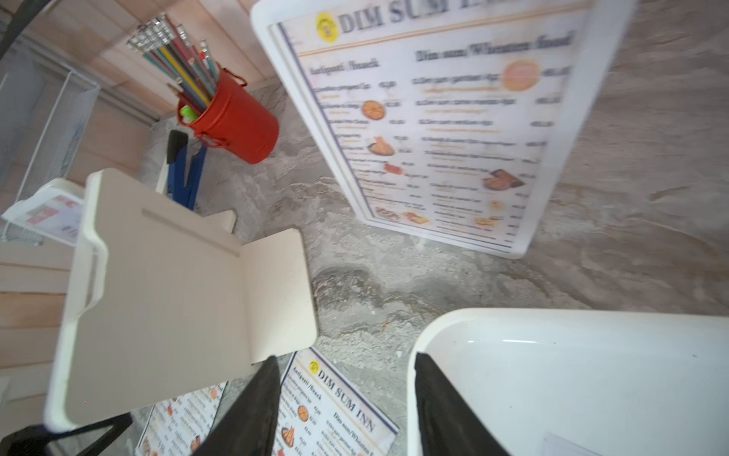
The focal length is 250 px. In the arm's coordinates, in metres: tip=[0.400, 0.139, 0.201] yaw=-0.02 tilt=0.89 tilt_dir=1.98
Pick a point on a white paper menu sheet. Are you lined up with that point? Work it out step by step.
White paper menu sheet: pixel (330, 421)
Spot straight below the gripper: (421, 343)
Gap right in the picture ≈ -0.123 m
Gap up in the picture ≈ -0.086 m
Picture right, in the arm's axes = (cos(yaw), sin(yaw)) = (cos(-0.02), sin(-0.02)) = (1.000, -0.020)
Picture up, in the arm's axes = (-sin(yaw), cos(yaw)) = (0.020, 1.000)
Move = gap right * picture right + gap up * picture up = -0.123 * (1.000, -0.020) + (-0.086) * (0.020, 1.000) = (-0.125, -0.084) m
Goal = tip + move = (0.400, 0.139) + (-0.125, -0.084) = (0.275, 0.055) m
Length of the move = sqrt((-0.125)^2 + (-0.084)^2) = 0.151 m
Lined up (within 0.02 m)? 0.151 >= 0.02, so no
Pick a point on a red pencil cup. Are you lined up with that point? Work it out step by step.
Red pencil cup: pixel (236, 125)
Spot straight below the gripper: (421, 343)
Gap right in the picture ≈ -0.244 m
Gap up in the picture ≈ 0.262 m
Picture right, in the arm's axes = (cos(yaw), sin(yaw)) = (cos(-0.02), sin(-0.02)) = (1.000, -0.020)
Picture up, in the arm's axes = (-sin(yaw), cos(yaw)) = (0.020, 1.000)
Move = gap right * picture right + gap up * picture up = -0.244 * (1.000, -0.020) + 0.262 * (0.020, 1.000) = (-0.239, 0.267) m
Goal = tip + move = (0.400, 0.139) + (-0.239, 0.267) = (0.161, 0.406) m
Length of the move = sqrt((-0.239)^2 + 0.267^2) = 0.358 m
Lined up (within 0.02 m)? 0.358 >= 0.02, so no
